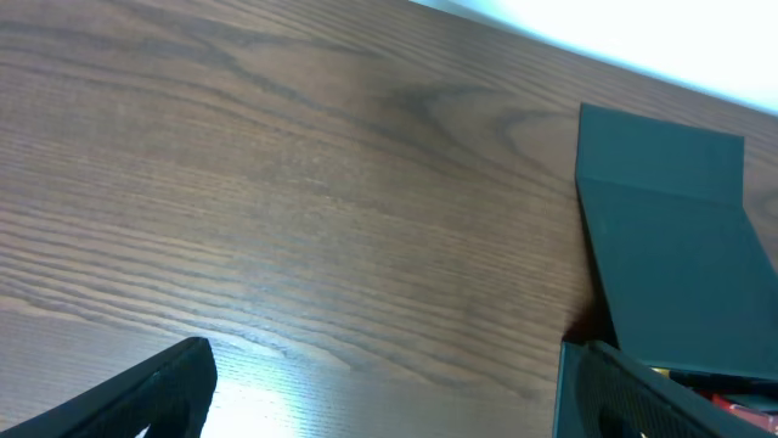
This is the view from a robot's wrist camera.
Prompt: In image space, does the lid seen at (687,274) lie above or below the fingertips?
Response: above

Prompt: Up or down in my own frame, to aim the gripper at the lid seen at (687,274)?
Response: down

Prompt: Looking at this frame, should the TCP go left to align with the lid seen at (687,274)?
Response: no

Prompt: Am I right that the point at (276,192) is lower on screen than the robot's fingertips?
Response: no

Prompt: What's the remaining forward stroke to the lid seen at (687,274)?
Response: 8.9 in

